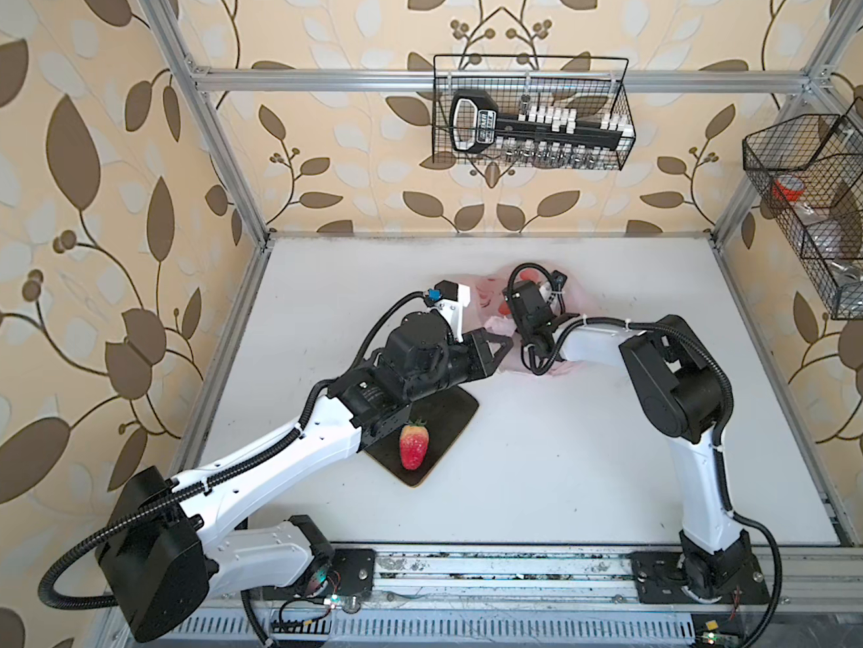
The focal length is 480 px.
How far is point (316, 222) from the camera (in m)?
1.26
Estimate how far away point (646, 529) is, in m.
0.81
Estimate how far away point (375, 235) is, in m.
1.25
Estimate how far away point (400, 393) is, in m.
0.58
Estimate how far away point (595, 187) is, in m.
1.16
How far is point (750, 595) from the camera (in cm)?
73.2
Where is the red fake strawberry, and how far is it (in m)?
(415, 437), 0.849 m
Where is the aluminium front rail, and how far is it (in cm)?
(829, 577), 76.1 cm
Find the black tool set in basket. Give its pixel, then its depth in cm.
(477, 124), 86.0 cm
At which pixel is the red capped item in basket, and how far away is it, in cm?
(790, 187), 89.9 cm
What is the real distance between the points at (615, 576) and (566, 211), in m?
0.79
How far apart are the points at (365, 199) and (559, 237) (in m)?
0.50
